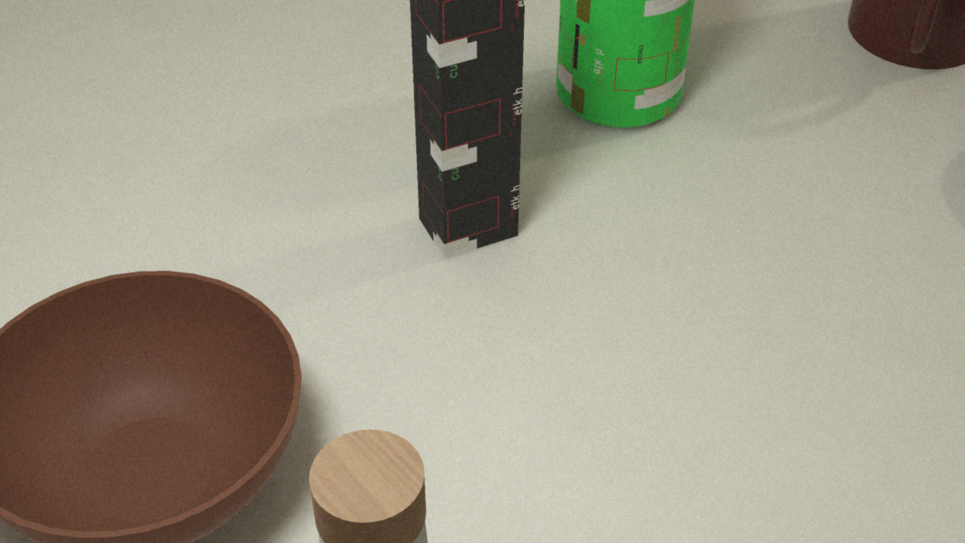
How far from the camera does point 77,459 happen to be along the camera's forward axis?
62.8 cm

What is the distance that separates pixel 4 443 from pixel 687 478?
0.32 meters

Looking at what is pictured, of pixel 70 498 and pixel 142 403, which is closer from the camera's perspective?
pixel 70 498

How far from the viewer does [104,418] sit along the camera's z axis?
2.115 feet

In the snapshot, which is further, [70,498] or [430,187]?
[430,187]

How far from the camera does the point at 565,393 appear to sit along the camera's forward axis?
2.180 feet

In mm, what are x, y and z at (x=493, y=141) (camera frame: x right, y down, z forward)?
(6, -68, 690)

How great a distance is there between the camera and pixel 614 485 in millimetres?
624

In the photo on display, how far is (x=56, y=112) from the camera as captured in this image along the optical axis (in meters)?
0.83

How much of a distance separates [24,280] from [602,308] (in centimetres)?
31.6

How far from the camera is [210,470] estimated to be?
0.62 metres

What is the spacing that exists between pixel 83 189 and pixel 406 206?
19.1 centimetres

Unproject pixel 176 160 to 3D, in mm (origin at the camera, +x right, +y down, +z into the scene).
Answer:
(-185, -67, 795)

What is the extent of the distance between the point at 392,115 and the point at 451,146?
156mm

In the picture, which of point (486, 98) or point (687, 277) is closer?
point (486, 98)

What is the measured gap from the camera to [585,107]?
809 millimetres

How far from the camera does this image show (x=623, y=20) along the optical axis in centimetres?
75.6

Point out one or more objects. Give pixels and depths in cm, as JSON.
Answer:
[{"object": "bowl", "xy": [142, 409], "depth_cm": 65.0}]
